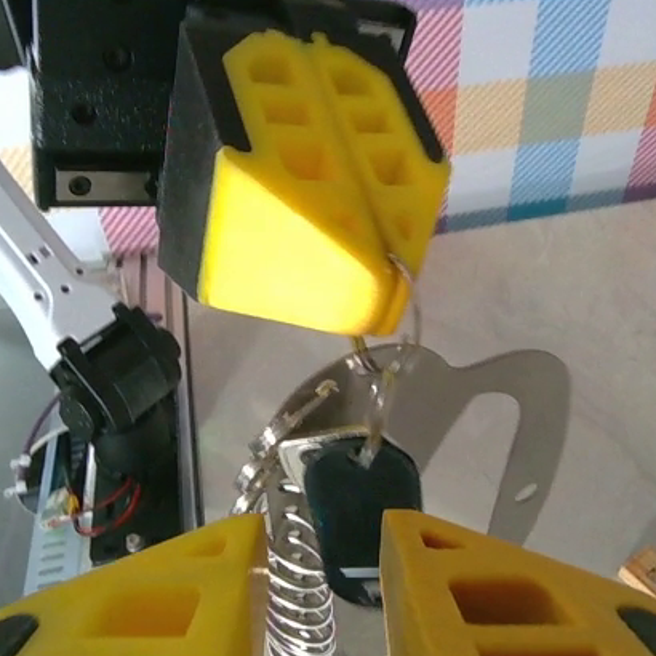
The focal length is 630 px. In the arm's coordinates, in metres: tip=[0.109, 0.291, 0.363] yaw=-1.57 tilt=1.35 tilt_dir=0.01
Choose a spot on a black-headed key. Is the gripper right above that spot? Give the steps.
Black-headed key: pixel (360, 501)
Where the gripper would land: below the image
Offset right in the image: about 0.006 m
Offset up in the image: about 0.014 m
Image right, in the arm's axes = (cos(yaw), sin(yaw)) = (cos(-1.57), sin(-1.57)) = (0.001, -1.000)
Image up, in the arm's axes = (-sin(yaw), cos(yaw)) = (1.000, 0.001)
Move = offset right * image right + offset up * image up = 0.006 * (0.001, -1.000) + 0.014 * (1.000, 0.001) = (0.014, -0.006) m
Goal = tip + move = (0.109, 0.291) + (0.014, -0.006) = (0.123, 0.285) m
Distance to move = sqrt(0.014^2 + (-0.006)^2) = 0.015 m
Lined up (within 0.02 m)? 0.015 < 0.02, so yes
